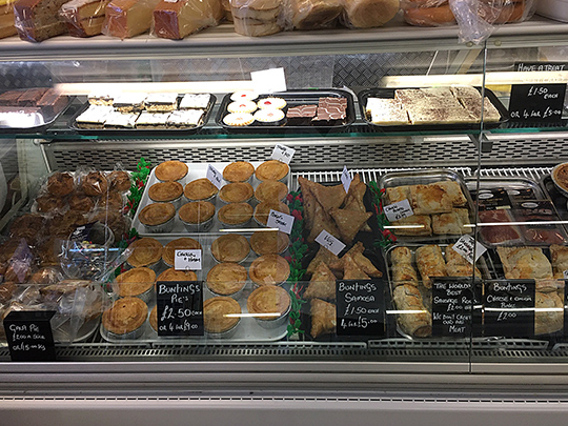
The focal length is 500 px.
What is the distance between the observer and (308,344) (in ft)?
6.83

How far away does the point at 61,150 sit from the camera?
8.94ft

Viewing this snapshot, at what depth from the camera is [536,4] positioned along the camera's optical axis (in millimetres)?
1788

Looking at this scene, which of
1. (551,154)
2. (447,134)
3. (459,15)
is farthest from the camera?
(551,154)

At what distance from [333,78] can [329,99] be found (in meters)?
0.09

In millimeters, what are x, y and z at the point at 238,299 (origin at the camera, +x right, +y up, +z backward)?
(-202, -380, -2204)

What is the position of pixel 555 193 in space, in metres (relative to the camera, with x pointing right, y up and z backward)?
(1.36, 0.10, -2.52)

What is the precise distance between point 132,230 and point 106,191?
0.33m

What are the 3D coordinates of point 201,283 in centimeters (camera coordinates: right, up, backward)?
(-33, -28, -200)

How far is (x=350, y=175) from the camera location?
2.68 m

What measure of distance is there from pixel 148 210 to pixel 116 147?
1.37ft

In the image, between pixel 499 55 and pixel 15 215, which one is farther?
pixel 15 215

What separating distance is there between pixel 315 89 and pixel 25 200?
168cm

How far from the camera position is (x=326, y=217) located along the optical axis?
254 cm

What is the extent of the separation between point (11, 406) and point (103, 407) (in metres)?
0.38

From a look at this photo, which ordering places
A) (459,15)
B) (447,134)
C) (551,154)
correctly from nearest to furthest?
(459,15) < (447,134) < (551,154)

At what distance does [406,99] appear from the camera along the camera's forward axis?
2.10 meters

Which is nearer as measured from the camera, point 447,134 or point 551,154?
point 447,134

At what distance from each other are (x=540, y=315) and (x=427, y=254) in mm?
524

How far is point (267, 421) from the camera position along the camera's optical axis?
6.71 ft

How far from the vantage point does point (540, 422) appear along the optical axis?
1984mm

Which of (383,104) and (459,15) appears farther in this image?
(383,104)

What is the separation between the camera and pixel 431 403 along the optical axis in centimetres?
200
